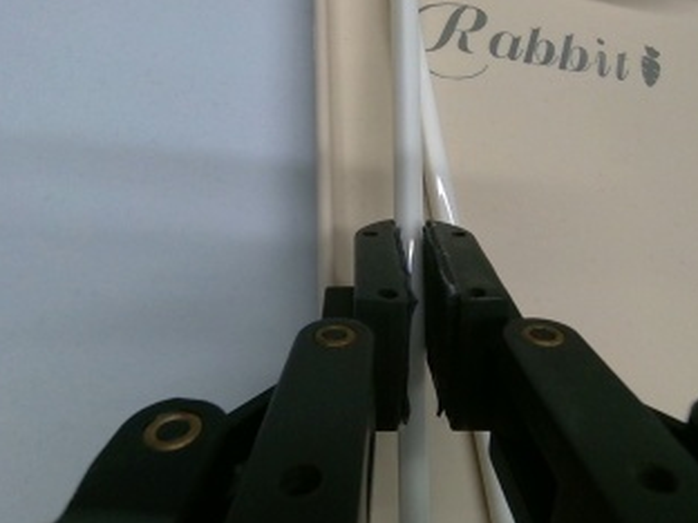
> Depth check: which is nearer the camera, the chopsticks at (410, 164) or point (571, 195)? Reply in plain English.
The chopsticks at (410, 164) is nearer.
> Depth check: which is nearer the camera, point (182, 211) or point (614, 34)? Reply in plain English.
Point (182, 211) is nearer.
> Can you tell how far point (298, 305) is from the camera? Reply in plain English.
That's 0.115 m.
